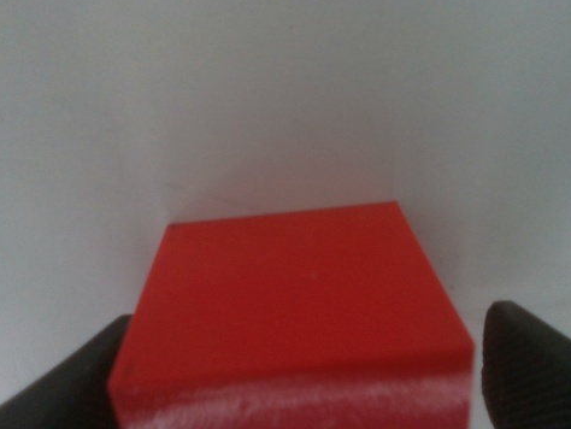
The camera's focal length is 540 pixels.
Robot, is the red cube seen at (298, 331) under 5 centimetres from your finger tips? Yep.
